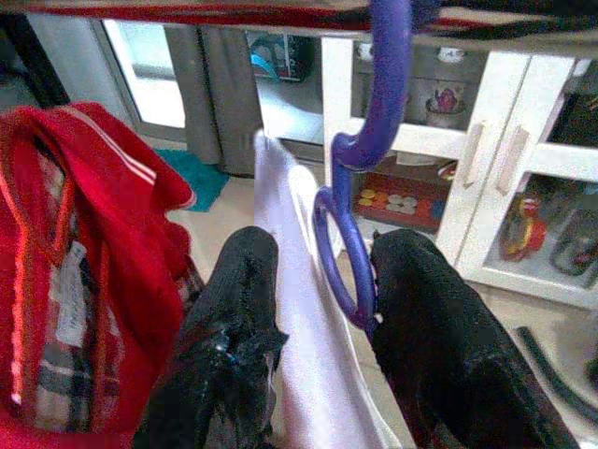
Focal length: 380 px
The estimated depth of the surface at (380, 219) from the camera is 43.6 inches.
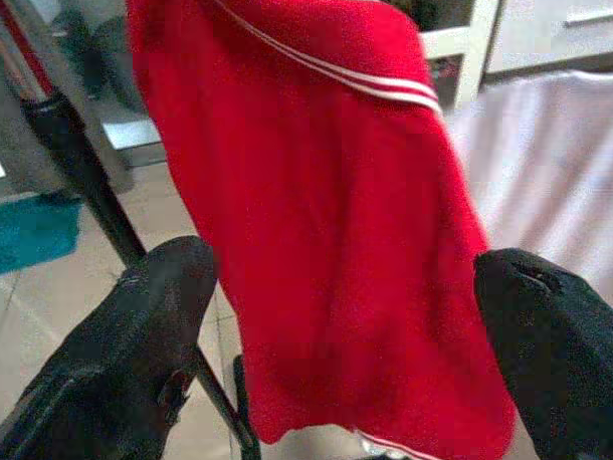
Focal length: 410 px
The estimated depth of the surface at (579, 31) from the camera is 39.2 inches.
